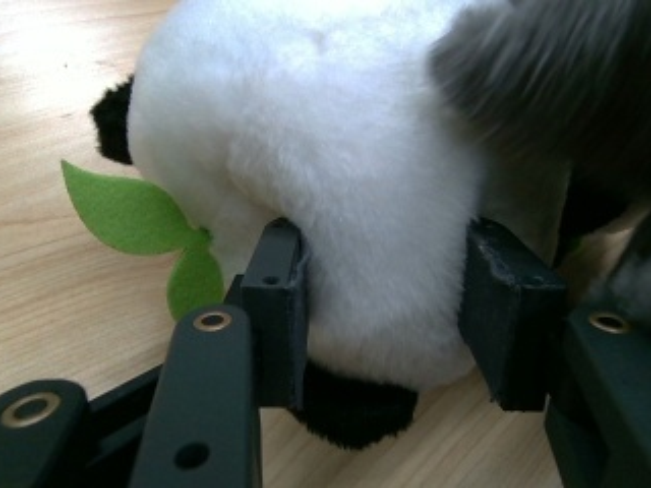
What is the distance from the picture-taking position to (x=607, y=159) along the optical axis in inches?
3.64

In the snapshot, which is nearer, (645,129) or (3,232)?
(645,129)

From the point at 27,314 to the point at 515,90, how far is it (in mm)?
159

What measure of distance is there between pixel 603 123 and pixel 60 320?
16.5cm

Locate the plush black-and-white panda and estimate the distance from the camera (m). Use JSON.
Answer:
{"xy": [344, 153], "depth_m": 0.103}

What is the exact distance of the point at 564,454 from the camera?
6.8 cm

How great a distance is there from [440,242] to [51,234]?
0.477ft

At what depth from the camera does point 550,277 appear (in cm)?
7.4

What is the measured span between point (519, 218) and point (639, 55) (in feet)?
0.131

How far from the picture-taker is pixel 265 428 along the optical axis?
0.142 meters

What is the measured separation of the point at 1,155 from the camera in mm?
180

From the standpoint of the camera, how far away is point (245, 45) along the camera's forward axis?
0.113 meters

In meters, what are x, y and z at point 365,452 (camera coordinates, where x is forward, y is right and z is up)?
(0.144, 0.013, -0.069)

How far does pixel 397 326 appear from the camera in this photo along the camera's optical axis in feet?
0.312

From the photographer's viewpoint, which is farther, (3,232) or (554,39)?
(3,232)

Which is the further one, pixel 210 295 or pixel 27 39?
pixel 27 39

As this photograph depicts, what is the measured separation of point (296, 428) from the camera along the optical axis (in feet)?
0.473

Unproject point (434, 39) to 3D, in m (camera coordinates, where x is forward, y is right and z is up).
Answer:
(0.092, 0.023, 0.043)
